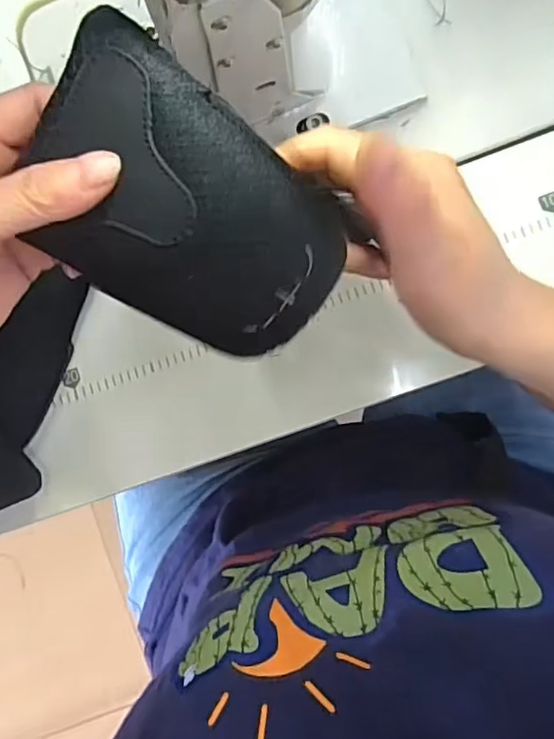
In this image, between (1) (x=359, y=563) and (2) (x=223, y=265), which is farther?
(1) (x=359, y=563)

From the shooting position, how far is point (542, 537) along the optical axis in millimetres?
240

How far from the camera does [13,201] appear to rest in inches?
7.60

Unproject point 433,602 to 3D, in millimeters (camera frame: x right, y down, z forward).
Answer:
(55, 82, 222)

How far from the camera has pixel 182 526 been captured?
471mm

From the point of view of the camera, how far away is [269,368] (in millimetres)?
350

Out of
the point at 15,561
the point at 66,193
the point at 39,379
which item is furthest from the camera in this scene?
the point at 15,561

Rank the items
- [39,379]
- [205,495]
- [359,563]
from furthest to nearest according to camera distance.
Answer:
[205,495]
[39,379]
[359,563]

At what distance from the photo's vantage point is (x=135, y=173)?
207mm

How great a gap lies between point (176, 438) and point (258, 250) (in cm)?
16.8

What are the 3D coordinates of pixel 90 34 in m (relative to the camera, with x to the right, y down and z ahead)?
(-0.065, -0.116, 0.193)

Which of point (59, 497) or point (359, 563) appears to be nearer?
point (359, 563)

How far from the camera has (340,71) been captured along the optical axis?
327mm

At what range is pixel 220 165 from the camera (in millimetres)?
211

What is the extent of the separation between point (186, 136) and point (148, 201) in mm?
27

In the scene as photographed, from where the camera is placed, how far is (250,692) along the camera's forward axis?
20.7cm

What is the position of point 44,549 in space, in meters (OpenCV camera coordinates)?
(-0.441, 0.335, 1.131)

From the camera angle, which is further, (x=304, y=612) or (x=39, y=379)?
(x=39, y=379)

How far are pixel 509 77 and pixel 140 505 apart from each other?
0.410m

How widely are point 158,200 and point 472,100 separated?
0.217 m

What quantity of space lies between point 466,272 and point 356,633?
0.438 feet

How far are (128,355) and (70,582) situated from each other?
0.930 meters

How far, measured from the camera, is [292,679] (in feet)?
0.680
